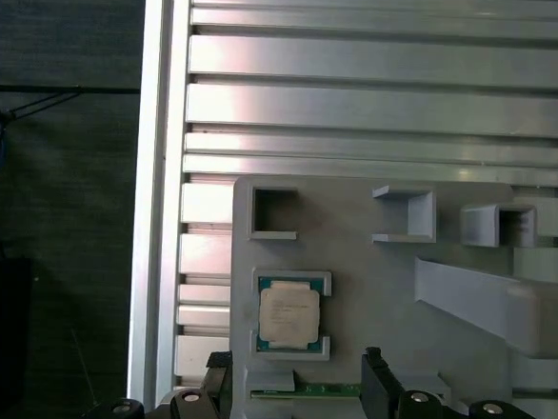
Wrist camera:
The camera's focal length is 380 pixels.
(1) Measure pixel [75, 86] to the cpu near [288, 314], straight line. Give it in cm. Round it. Spell it out.
Solution: one hundred twenty centimetres
(2) camera to pixel [75, 86] distance pls
Give it in cm. Round it. Spell it out.
Solution: one hundred seventeen centimetres
(3) What distance is the cpu near [288, 314] from the camera at, in cm? Round it. Spell it out.
Solution: twenty-seven centimetres
